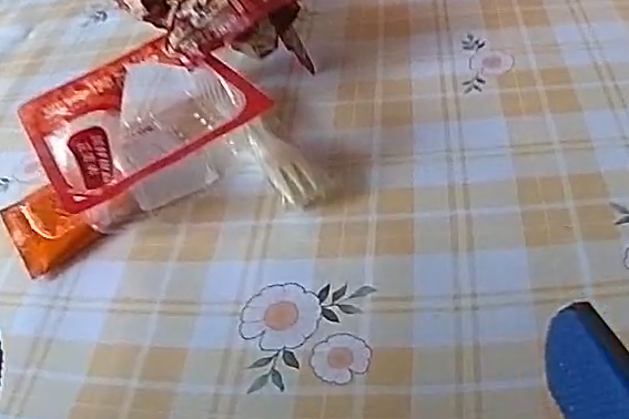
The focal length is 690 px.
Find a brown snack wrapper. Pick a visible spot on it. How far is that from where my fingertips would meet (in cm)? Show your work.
Where the fingertips would meet: at (282, 312), depth ≈ 12.9 cm
Brown snack wrapper: at (209, 6), depth ≈ 42.2 cm
Forward = object depth - fingertip depth = 42.2 - 12.9 = 29.3 cm
Right of the fingertips ≈ -4.3 cm
Down from the fingertips ≈ -11.0 cm
Straight-line distance = sqrt(forward^2 + right^2 + down^2) = sqrt(29.3^2 + (-4.3)^2 + (-11.0)^2) = 31.6 cm
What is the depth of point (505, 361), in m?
0.270
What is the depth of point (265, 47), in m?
0.435
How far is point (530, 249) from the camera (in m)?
0.315
